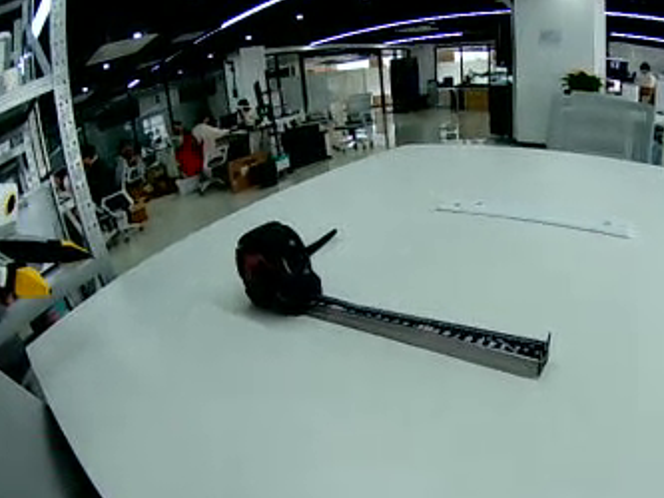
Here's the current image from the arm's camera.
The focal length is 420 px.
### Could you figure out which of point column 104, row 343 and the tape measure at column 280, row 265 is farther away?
Point column 104, row 343.

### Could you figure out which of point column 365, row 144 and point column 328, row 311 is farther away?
Point column 365, row 144.

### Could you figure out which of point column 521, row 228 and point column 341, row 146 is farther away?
Point column 341, row 146.

